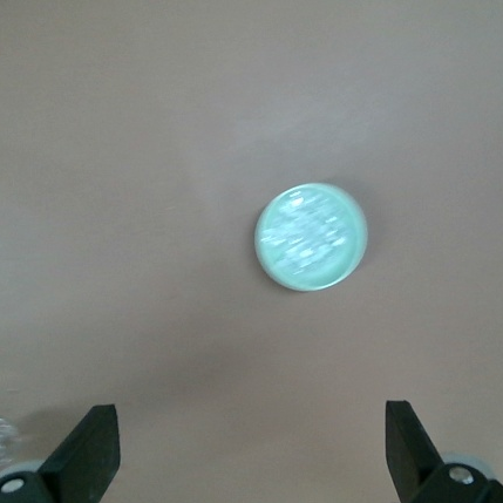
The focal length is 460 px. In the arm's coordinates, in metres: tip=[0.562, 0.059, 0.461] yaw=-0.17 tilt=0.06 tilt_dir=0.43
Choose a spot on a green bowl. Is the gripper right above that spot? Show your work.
Green bowl: at (310, 237)
Spot straight below the gripper: (254, 262)
Gap right in the image ≈ 0.073 m
Gap up in the image ≈ 0.035 m
Image right, in the arm's axes = (cos(yaw), sin(yaw)) = (cos(-0.17), sin(-0.17)) = (0.986, -0.169)
Image up, in the arm's axes = (-sin(yaw), cos(yaw)) = (0.169, 0.986)
Move = gap right × image right + gap up × image up = 0.073 × (0.986, -0.169) + 0.035 × (0.169, 0.986) = (0.078, 0.022) m
New position = tip + move = (0.562, 0.059) + (0.078, 0.022) = (0.640, 0.081) m
Length of the move = √(0.078² + 0.022²) = 0.081 m
Lined up (within 0.02 m)? 0.081 ≥ 0.02, so no
